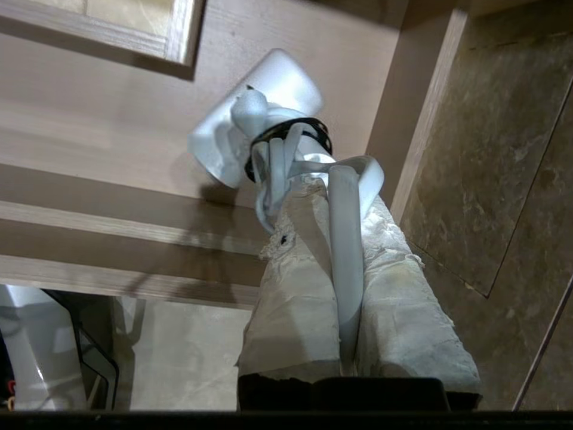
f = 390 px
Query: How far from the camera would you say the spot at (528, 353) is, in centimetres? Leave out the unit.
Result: 37.0
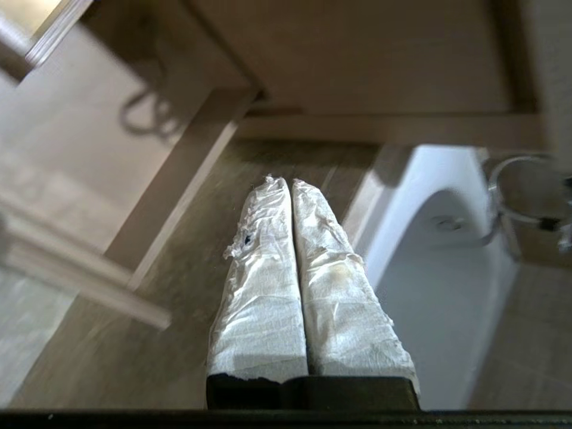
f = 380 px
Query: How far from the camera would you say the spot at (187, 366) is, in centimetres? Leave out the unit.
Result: 57.4
